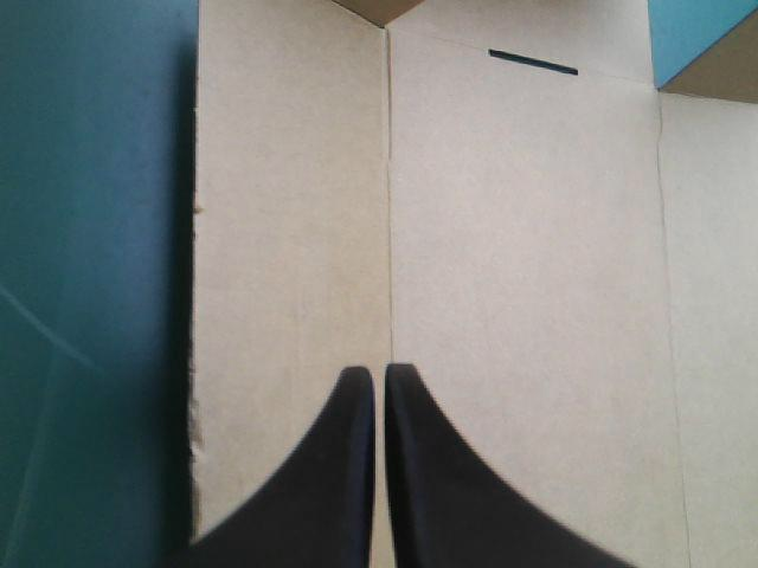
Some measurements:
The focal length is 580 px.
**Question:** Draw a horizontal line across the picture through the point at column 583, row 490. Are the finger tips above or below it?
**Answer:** above

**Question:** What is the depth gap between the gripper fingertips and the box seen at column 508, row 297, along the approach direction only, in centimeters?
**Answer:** ~16.3 cm

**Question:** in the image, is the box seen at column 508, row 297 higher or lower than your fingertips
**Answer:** higher

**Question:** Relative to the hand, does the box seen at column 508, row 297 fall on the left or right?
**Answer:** right

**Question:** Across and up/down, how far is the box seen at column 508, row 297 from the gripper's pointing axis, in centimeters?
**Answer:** 6.7 cm right and 5.1 cm down

